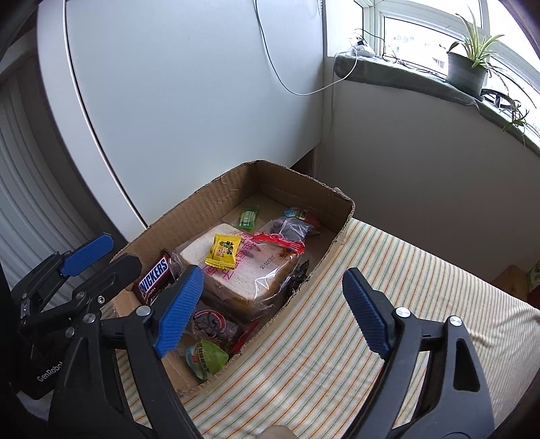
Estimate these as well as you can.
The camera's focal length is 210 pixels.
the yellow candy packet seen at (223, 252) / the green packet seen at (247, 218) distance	100mm
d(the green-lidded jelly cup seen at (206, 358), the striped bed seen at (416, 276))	254mm
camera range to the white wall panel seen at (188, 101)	266mm
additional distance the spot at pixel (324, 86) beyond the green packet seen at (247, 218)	275mm
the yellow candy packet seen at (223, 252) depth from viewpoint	189mm
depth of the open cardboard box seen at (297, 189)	275mm
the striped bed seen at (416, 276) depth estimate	207mm
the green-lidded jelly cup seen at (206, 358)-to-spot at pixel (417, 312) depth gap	34mm
